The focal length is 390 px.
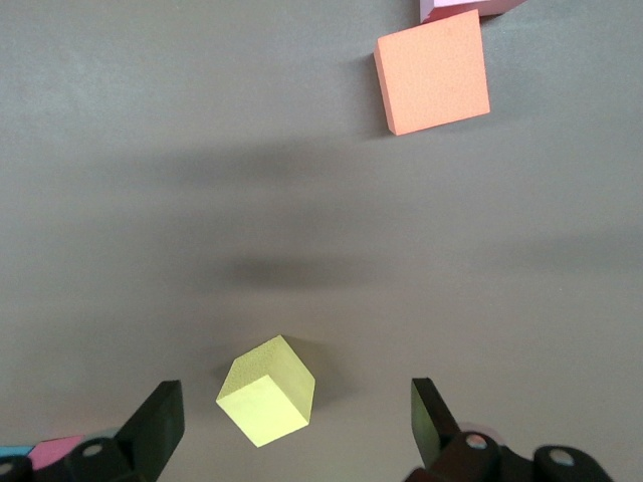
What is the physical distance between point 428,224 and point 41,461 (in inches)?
19.34

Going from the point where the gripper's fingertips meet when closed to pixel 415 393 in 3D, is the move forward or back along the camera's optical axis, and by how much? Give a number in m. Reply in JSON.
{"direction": "back", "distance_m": 0.022}

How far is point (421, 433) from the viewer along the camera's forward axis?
5.30 inches

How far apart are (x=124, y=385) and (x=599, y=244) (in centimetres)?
48.6

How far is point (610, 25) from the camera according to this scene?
0.269 metres

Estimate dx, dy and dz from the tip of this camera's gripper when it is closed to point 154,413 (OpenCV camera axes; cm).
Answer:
(-4.3, -0.5, -4.1)

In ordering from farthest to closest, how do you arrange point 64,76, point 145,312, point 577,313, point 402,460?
point 402,460 → point 145,312 → point 577,313 → point 64,76

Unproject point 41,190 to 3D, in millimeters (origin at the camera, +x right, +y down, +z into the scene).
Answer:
(-258, -48, 352)

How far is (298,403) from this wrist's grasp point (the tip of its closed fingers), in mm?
202

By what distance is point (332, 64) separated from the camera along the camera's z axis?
0.295 meters

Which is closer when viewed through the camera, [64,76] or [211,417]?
[64,76]

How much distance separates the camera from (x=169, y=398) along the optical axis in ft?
0.441

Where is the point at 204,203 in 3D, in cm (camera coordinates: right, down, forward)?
(-10.5, -3.5, 34.2)

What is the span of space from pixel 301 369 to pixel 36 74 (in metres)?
0.347

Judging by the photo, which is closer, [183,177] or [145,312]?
[183,177]

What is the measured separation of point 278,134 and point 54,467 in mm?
262

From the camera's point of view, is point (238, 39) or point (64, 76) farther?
point (64, 76)

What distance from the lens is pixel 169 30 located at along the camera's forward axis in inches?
11.67

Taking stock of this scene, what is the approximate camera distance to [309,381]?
1.267 ft

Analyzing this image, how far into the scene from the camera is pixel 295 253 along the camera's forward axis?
35.1 cm

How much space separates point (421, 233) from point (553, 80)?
0.489 feet

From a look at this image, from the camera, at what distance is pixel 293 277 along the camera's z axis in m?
0.360

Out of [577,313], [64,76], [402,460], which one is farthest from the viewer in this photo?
[402,460]

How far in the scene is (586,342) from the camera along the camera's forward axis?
0.354m

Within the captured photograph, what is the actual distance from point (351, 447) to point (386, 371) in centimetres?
11.0

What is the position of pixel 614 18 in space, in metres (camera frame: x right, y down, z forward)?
(0.201, -0.155, 0.268)

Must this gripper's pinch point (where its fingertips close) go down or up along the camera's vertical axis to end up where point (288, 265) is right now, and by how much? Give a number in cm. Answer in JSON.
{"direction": "up", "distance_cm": 3.9}
